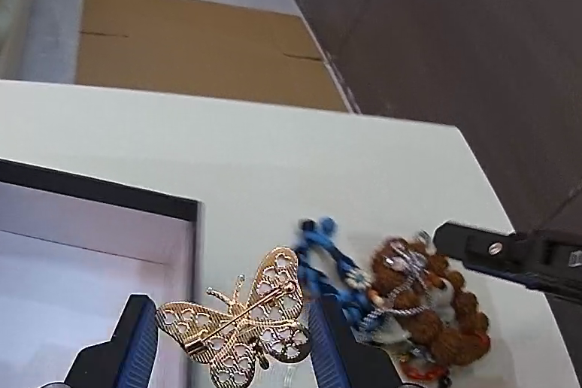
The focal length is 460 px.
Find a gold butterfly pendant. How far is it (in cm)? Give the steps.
Location: (262, 328)
Endpoints: (188, 355), (302, 297)
Apparent size = √((302 − 188)² + (355 − 297)²) = 128 px
Physical size ≈ 3.4 cm
Depth = focal length × physical size / apparent size = 460 × 3.4 / 128 = 12.2 cm
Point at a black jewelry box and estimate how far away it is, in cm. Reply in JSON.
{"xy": [44, 256], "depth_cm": 22.4}
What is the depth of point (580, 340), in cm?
54.0
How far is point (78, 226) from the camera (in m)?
0.22
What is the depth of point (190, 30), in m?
1.19
